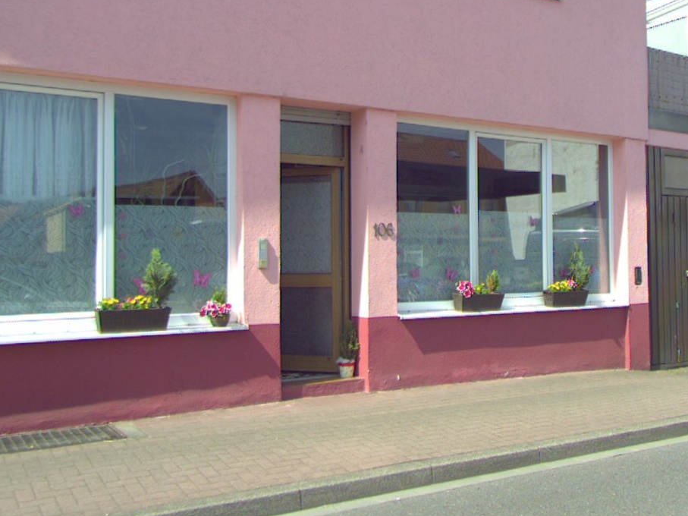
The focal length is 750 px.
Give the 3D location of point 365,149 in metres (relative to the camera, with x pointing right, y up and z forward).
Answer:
(0.22, 1.05, 7.46)

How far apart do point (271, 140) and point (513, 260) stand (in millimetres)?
3386

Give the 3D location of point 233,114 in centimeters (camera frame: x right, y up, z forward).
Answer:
(-100, 126, 681)

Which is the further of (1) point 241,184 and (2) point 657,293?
(2) point 657,293

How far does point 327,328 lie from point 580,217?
3.54 meters

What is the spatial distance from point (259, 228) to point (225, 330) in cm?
91

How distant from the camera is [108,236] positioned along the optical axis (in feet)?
20.5

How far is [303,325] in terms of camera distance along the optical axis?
836cm

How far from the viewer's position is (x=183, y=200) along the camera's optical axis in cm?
807

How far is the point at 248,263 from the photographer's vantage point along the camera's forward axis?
6744 millimetres

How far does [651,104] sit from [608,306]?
272cm

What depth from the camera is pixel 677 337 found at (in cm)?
985

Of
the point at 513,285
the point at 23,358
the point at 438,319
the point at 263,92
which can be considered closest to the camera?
the point at 23,358

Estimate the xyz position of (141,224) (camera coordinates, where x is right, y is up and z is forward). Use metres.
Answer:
(-1.74, 0.28, 6.47)

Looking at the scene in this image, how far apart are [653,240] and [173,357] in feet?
21.0

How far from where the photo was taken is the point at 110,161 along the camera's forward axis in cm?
626

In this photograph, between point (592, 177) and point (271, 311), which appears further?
point (592, 177)

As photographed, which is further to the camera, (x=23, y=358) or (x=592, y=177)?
(x=592, y=177)

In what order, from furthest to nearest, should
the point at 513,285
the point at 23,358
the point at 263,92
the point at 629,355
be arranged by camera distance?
the point at 629,355 > the point at 513,285 > the point at 263,92 > the point at 23,358

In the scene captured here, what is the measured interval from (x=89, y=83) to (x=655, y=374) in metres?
6.75

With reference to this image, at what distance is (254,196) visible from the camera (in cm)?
675

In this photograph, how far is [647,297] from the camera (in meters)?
9.41

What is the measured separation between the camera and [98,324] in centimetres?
622
